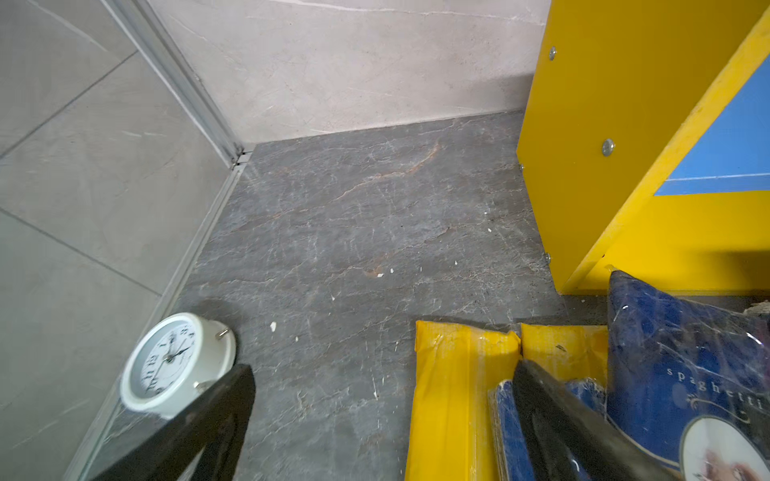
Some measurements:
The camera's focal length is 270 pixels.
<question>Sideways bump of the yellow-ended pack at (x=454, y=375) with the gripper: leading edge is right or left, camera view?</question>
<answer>Right.</answer>
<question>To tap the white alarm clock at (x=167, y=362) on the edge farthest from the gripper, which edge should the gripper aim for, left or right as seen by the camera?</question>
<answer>Left.</answer>
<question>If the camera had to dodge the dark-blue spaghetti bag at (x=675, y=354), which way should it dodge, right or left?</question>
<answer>Left.</answer>
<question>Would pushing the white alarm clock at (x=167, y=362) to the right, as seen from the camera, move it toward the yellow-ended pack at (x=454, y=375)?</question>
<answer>Yes.</answer>
